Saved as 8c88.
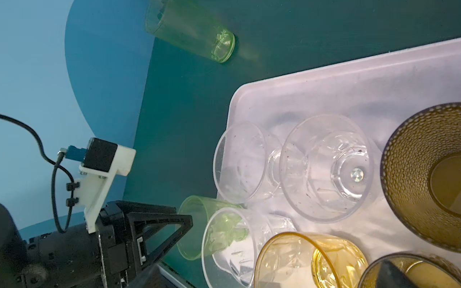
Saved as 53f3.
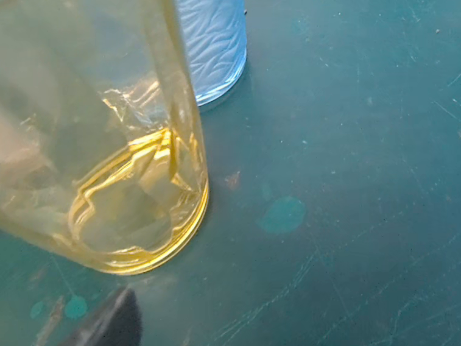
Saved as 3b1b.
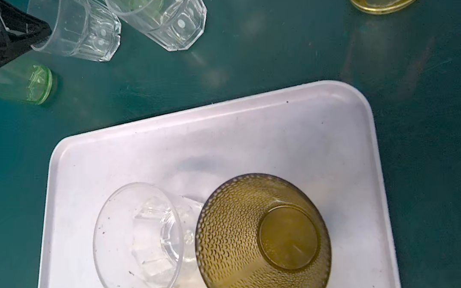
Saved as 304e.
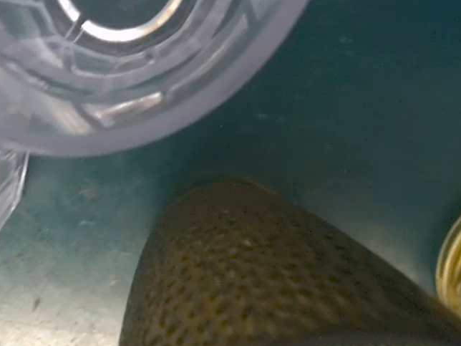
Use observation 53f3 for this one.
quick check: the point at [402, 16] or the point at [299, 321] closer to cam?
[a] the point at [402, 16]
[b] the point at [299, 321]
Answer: [b]
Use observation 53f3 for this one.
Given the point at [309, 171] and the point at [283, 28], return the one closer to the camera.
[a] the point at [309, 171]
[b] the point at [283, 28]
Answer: [a]
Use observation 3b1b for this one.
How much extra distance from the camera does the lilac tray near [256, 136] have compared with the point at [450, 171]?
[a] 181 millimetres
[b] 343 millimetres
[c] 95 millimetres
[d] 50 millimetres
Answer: [d]
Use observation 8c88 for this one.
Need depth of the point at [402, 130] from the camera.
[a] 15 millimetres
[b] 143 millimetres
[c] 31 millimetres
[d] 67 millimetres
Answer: [b]
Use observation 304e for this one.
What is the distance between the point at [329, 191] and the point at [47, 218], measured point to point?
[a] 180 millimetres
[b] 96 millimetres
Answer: [b]
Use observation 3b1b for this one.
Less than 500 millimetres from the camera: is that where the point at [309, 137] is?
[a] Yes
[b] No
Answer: [a]
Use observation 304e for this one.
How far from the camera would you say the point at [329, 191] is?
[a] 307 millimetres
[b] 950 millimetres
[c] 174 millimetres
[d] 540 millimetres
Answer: [c]
